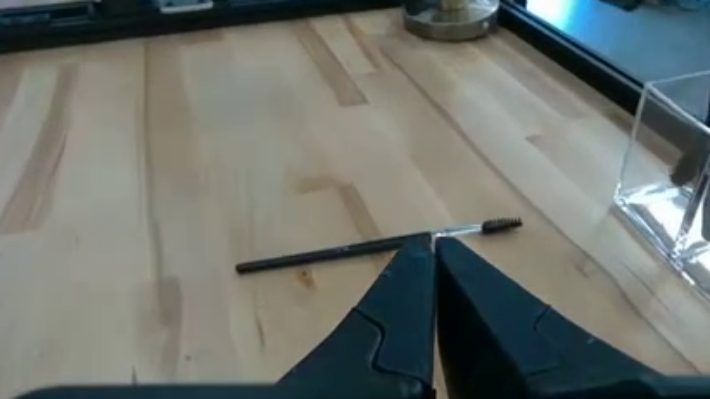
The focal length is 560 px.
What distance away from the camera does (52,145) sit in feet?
1.304

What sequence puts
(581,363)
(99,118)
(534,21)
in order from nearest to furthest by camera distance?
(581,363) → (99,118) → (534,21)

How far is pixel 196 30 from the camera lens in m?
0.563

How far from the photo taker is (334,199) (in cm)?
34.3

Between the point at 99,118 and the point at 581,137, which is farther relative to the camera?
the point at 99,118

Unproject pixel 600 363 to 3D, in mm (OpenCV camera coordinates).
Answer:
(27, 18, 61)

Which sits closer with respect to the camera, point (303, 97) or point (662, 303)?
point (662, 303)

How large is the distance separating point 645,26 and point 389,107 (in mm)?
2876

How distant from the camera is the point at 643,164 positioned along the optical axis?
1.026 ft

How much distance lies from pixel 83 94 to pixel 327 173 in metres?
0.231

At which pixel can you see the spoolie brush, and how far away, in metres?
[377, 247], 0.305 metres

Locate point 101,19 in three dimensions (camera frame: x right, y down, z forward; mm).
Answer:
(-239, -170, 534)

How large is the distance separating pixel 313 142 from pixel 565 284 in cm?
19.4

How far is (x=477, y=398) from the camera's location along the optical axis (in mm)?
78

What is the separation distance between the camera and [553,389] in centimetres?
5.6

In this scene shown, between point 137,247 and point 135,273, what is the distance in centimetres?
2.0

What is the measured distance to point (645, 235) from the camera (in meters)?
0.309

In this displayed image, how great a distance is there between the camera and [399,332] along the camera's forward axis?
0.069m
